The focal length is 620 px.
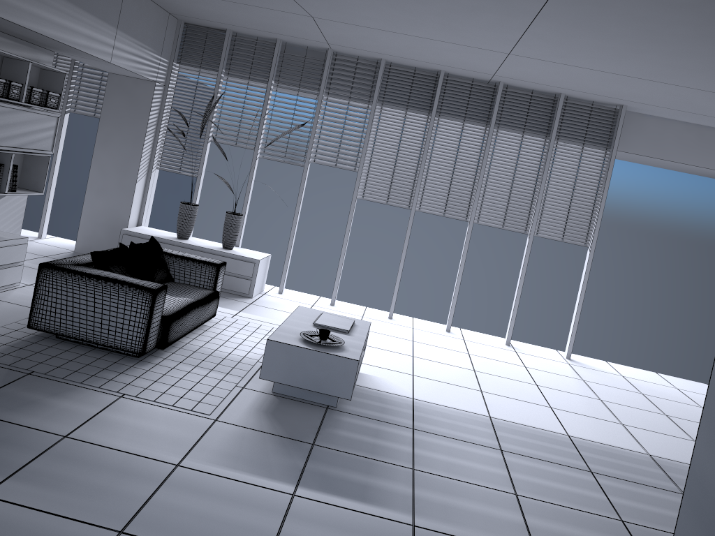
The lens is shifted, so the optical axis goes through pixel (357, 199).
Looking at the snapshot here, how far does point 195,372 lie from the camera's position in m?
4.39

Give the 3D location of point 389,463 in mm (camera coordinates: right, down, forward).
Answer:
(190, 1546, 3608)

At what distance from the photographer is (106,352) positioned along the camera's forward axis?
4.42m

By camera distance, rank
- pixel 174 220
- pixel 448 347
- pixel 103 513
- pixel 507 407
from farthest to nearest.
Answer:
pixel 174 220
pixel 448 347
pixel 507 407
pixel 103 513

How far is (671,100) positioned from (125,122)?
20.2ft

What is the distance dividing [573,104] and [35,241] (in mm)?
6792

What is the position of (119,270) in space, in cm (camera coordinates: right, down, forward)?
(-182, 54, 471)

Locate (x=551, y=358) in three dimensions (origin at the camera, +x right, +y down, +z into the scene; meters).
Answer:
(2.26, 1.84, 7.14)

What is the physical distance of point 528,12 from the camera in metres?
4.56

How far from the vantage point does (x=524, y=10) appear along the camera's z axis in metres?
4.53

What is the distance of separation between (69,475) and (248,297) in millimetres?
4204

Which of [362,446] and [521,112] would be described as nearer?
[362,446]

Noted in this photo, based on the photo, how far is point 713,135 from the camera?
7392mm

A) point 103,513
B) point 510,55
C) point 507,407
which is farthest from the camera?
point 510,55

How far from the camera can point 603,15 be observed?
428 cm

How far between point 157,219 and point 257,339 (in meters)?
13.8

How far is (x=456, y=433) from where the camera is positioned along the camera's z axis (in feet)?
14.0

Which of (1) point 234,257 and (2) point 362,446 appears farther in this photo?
(1) point 234,257

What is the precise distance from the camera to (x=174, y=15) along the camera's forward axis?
7.44 meters

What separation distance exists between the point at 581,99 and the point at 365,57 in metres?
2.65

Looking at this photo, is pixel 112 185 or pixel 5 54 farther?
pixel 112 185

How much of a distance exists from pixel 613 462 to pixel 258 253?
446cm

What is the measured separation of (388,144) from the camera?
753 cm
